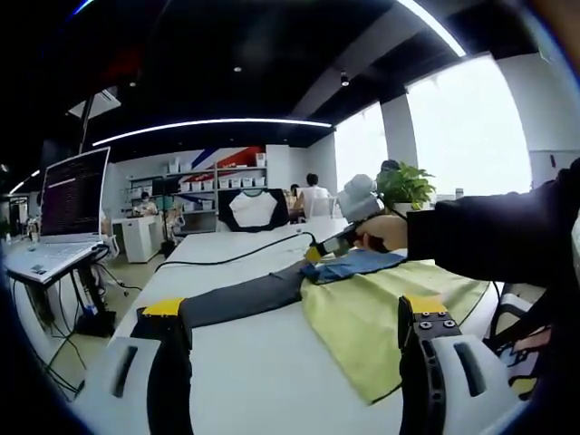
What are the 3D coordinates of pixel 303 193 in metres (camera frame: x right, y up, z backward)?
(0.102, 0.353, -3.065)

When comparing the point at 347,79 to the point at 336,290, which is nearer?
the point at 336,290

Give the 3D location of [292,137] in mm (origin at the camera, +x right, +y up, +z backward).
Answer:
(-136, 2339, -5378)

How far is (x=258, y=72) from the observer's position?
2.408m

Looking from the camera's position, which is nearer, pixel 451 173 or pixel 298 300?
pixel 298 300

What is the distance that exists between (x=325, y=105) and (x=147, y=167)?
5187 millimetres

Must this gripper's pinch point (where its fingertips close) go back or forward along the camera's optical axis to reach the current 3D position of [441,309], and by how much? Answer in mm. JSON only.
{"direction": "back", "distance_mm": 53}

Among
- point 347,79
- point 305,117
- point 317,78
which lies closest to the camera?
point 347,79

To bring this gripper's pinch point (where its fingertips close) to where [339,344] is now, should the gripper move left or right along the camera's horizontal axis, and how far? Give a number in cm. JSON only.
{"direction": "right", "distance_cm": 5.7}

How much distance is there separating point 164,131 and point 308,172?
4407 mm

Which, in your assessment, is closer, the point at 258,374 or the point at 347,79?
the point at 258,374

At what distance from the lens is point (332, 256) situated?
0.547 m

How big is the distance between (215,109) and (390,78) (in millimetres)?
3478

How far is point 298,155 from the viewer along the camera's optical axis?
18.871 feet

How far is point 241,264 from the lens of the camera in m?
0.532

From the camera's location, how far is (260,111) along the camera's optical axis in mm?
3819

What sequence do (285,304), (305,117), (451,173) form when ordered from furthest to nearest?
(305,117) → (451,173) → (285,304)

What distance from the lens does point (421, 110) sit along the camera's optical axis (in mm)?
2084

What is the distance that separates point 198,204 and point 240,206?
165.53 inches

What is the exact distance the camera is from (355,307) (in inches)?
11.07

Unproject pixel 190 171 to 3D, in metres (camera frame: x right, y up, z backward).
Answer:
(-2.965, 1.220, -4.641)

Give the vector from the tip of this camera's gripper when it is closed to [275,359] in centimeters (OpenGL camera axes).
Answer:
(-2.4, -12.4, -5.7)

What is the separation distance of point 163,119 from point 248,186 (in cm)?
293.7

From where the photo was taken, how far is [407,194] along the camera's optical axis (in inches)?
36.30

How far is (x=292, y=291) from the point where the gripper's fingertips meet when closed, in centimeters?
25.0

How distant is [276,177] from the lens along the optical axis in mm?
5406

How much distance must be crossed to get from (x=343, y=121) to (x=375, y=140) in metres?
1.176
